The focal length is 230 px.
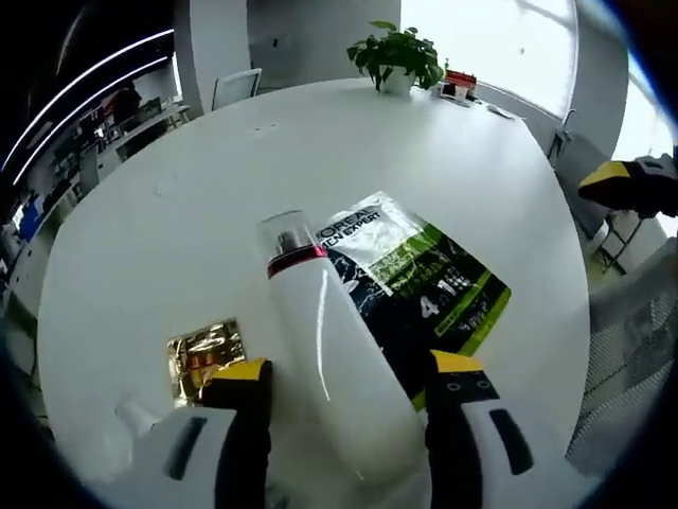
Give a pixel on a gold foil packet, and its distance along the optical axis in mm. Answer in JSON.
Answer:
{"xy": [201, 355], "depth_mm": 119}

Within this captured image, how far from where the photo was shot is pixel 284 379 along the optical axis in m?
0.12

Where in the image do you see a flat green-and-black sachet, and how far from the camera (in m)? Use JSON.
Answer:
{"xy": [418, 286], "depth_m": 0.153}

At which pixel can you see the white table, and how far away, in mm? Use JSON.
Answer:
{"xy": [212, 202], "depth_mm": 230}

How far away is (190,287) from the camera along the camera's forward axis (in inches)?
6.05

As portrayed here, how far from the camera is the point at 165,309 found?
0.14 metres

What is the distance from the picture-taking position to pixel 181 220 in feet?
0.69

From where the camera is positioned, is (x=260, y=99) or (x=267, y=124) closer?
(x=267, y=124)

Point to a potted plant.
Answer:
[397, 53]

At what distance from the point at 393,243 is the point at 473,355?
10.7cm

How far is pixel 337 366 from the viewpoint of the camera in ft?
0.27

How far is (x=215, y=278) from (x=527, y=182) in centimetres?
46.7

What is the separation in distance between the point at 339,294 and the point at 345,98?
716 mm

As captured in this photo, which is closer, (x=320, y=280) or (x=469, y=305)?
(x=320, y=280)

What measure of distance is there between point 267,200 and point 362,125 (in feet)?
0.92

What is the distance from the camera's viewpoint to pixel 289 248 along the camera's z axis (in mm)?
132

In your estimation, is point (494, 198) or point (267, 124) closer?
point (494, 198)

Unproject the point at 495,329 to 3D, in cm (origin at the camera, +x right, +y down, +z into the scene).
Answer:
(11.2, 5.6, 13.0)

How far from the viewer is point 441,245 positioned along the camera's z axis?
0.18m

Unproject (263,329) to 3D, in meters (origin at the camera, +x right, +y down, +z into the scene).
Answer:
(-0.053, 0.050, 0.135)

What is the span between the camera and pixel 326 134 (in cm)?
35.1
